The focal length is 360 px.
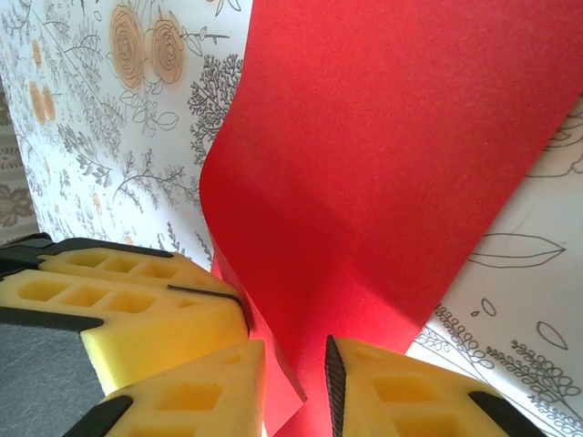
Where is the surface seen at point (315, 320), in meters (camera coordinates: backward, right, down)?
(-0.122, 0.007, 0.035)

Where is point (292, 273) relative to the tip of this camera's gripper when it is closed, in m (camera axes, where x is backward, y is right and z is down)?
(-0.033, -0.002, -0.016)

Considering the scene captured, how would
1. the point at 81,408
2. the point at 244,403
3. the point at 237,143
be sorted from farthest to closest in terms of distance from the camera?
the point at 237,143 → the point at 81,408 → the point at 244,403

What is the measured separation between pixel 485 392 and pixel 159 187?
0.177 meters

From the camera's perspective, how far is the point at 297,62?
0.346 feet

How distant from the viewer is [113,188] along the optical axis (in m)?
0.246

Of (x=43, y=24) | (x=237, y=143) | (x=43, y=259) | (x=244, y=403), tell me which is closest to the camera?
(x=244, y=403)

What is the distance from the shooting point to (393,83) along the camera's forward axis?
0.286 ft

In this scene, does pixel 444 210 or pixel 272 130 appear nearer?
pixel 444 210

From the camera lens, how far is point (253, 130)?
0.410 ft

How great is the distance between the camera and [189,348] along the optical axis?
0.295ft

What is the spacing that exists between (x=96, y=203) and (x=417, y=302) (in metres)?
0.268

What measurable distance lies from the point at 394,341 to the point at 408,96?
6.9 cm

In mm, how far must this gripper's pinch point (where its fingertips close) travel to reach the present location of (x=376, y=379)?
29

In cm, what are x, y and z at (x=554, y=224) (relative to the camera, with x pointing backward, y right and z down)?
(-7.2, 5.3, 0.1)

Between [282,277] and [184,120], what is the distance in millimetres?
85

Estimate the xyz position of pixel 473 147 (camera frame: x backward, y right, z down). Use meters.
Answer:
(-0.078, 0.040, -0.016)

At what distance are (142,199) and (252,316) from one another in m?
0.138

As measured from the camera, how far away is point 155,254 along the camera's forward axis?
0.125 m

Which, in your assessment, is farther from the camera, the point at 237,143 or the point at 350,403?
the point at 237,143

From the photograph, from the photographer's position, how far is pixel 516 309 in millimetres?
82

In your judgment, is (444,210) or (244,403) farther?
(444,210)

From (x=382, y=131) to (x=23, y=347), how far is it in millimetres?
98

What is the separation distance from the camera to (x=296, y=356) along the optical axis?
0.426ft

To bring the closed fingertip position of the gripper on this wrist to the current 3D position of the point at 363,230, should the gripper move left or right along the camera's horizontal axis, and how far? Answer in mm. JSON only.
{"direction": "right", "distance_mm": 19}

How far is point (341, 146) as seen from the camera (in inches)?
3.99

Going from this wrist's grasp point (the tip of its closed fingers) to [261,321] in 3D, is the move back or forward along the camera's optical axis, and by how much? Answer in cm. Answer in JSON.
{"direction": "forward", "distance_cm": 1.8}
